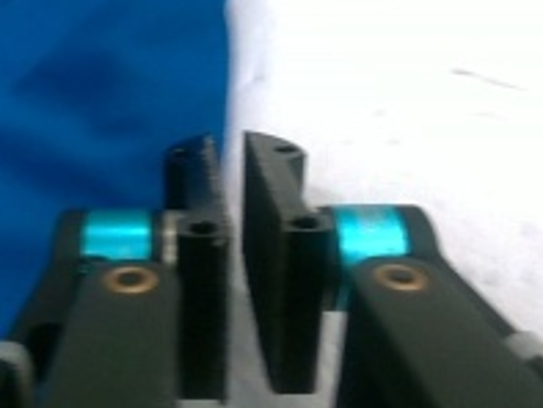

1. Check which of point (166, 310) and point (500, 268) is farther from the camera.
point (500, 268)
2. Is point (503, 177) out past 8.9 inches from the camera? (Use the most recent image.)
no
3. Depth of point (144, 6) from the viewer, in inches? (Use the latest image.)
5.5 inches
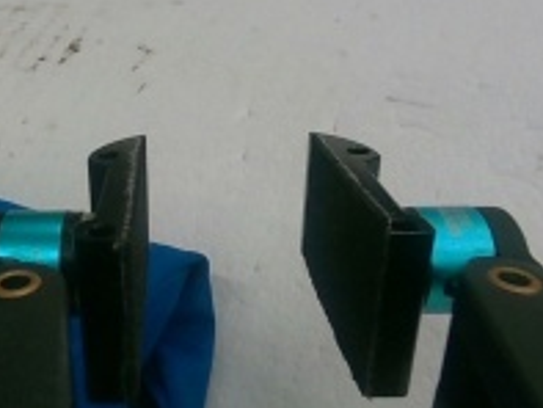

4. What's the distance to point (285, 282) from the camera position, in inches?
6.1 inches
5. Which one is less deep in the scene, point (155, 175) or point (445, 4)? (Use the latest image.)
point (155, 175)
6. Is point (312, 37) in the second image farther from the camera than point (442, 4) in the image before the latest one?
yes
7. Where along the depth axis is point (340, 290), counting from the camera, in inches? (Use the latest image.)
4.0 inches
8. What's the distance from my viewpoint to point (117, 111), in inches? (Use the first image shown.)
4.9 inches
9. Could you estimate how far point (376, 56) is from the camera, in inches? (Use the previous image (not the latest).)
5.6 inches
